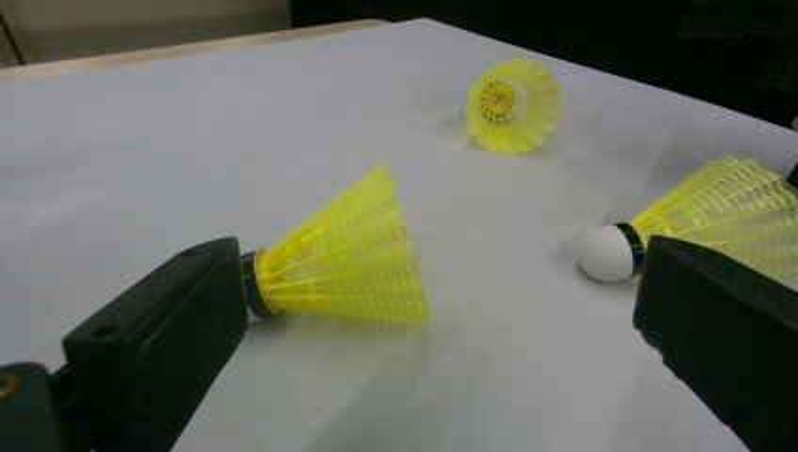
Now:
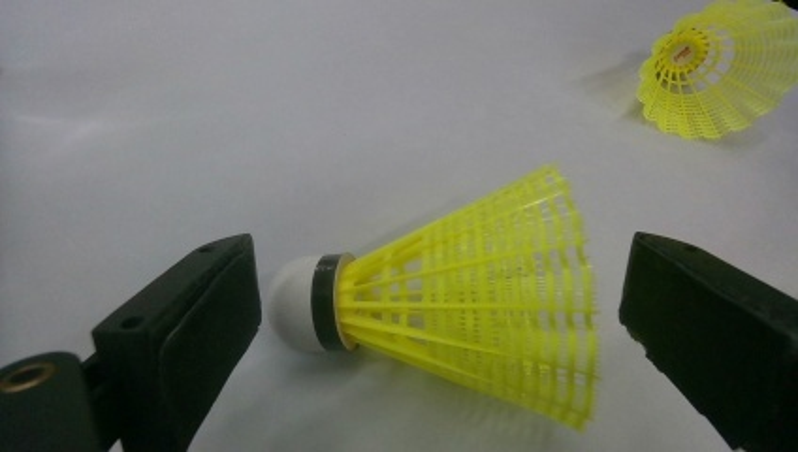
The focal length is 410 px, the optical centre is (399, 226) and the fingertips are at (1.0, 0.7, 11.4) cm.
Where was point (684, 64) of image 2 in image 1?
[502, 107]
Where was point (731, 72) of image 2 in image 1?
[529, 107]
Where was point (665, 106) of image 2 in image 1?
[492, 135]
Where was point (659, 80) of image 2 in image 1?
[486, 118]
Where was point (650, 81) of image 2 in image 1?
[478, 120]
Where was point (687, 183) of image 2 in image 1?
[513, 182]
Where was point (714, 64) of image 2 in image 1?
[519, 104]
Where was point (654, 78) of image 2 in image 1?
[481, 117]
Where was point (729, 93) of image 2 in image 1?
[531, 120]
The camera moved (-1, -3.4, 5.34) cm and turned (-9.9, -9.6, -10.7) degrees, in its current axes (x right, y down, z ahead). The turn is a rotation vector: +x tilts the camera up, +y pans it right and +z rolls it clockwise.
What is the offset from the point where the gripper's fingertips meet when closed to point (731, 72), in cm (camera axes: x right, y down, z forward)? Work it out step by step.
Match in image 1: (529, 107)
Lens distortion: small
With the camera's turn undone = (529, 107) rotated by (9.9, 9.6, 10.7) degrees = (652, 50)
Disparity in x = 652 - 731 = -79 px
Pixels from centre = 652 - 399 = 253 px
Depth = (focal length × move right - pixels from centre × move ahead) / disparity = (410 × (-1) - 253 × 5.34) / (-79) = (-410 - 1351.02) / (-79) = -1761.02 / (-79) = 22.3 cm
Right of the camera ≈ 18.3 cm
Down from the camera ≈ -8.5 cm
From the fingertips = (right, down, depth) - fingertips = (18.3, -8.5, 22.3) - (1.0, 0.7, 11.4) = (17.3, -9.2, 10.9) cm
Between the fingers? no
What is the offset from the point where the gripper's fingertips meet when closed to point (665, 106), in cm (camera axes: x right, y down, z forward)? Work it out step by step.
Match in image 1: (492, 135)
Lens distortion: small
With the camera's turn undone = (492, 135) rotated by (9.9, 9.6, 10.7) degrees = (600, 78)
Disparity in x = 600 - 665 = -65 px
Pixels from centre = 600 - 399 = 201 px
Depth = (focal length × move right - pixels from centre × move ahead) / disparity = (410 × (-1) - 201 × 5.34) / (-65) = (-410 - 1073.34) / (-65) = -1483.34 / (-65) = 22.8 cm
Right of the camera ≈ 15.0 cm
Down from the camera ≈ -6.8 cm
From the fingertips = (right, down, depth) - fingertips = (15.0, -6.8, 22.8) - (1.0, 0.7, 11.4) = (14.0, -7.5, 11.4) cm
Between the fingers? no
